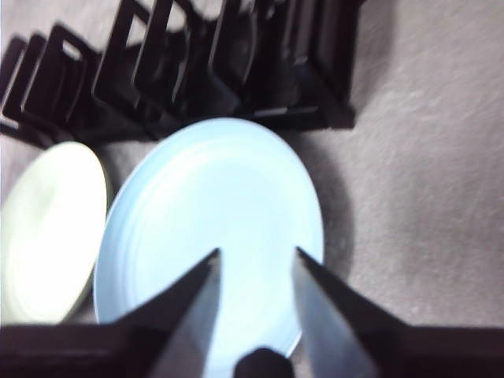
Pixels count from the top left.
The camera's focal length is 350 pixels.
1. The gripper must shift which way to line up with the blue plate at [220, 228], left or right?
Left, that's it.
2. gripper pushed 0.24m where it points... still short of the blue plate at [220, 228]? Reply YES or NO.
NO
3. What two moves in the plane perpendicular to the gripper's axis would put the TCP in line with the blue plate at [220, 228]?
The gripper should go 0.029m left and 0.058m down.
